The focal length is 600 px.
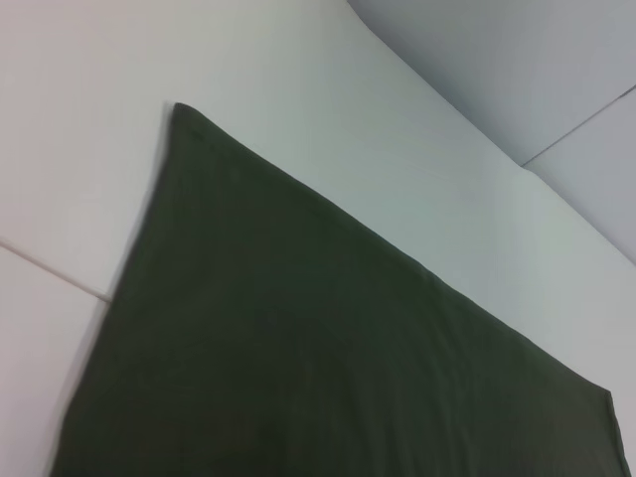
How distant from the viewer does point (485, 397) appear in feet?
1.555

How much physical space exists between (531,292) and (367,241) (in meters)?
0.270

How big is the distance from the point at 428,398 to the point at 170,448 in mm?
209

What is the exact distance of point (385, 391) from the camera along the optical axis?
397 mm

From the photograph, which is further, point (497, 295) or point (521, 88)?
point (521, 88)

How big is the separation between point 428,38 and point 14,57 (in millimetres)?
576

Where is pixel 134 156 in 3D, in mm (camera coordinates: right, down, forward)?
(-105, -51, 363)

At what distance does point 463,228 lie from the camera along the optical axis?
2.073 ft

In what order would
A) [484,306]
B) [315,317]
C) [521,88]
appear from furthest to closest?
[521,88] → [484,306] → [315,317]

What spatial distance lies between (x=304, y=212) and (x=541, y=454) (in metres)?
0.269

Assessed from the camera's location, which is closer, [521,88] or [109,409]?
[109,409]

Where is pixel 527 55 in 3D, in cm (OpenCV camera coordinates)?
(28.3, -24.6, 80.1)

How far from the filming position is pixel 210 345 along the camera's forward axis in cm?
31.9

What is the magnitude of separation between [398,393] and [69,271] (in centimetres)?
22.5

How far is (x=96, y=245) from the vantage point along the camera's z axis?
310 millimetres

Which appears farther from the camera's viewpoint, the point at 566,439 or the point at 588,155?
the point at 588,155

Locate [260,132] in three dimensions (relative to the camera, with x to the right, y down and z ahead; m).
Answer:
(-0.039, -0.086, 0.470)

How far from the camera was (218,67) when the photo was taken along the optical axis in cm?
48.2

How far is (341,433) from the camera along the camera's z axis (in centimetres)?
35.0

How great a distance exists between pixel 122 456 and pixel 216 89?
0.292 meters

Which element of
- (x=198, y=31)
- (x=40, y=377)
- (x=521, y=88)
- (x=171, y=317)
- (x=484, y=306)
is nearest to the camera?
(x=40, y=377)

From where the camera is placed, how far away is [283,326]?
0.364 m

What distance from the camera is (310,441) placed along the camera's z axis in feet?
1.088
